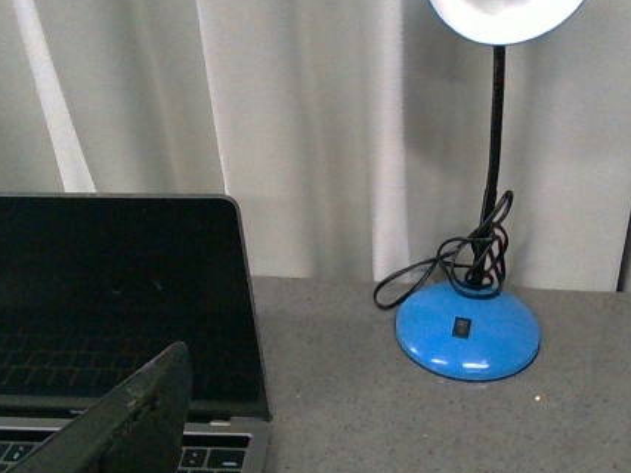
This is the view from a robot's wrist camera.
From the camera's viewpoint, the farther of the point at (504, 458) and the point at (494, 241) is the point at (494, 241).
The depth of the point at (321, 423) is 0.48 metres.
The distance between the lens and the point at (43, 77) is 0.57 metres.
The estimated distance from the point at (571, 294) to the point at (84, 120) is 0.52 metres.
